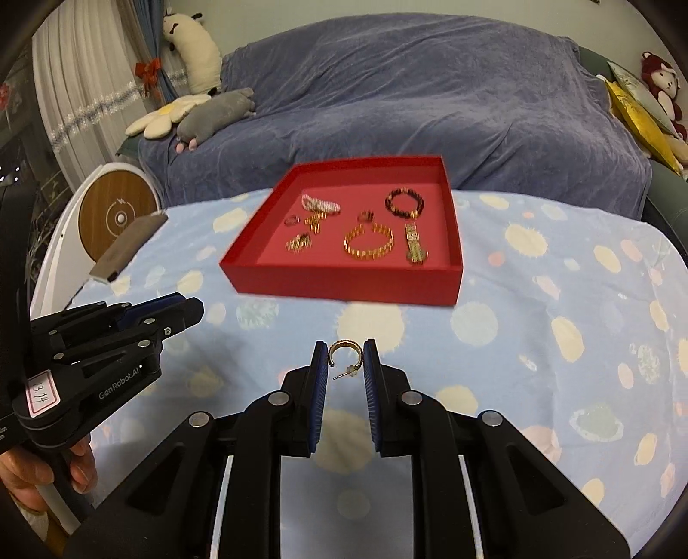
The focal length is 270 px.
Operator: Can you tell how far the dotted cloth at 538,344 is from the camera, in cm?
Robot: 18.5
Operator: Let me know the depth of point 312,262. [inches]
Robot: 12.1
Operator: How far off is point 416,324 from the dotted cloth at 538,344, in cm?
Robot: 11.8
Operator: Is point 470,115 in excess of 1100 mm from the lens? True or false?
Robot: false
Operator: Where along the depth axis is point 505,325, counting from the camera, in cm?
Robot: 20.8
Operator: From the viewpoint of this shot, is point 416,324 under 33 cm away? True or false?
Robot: true
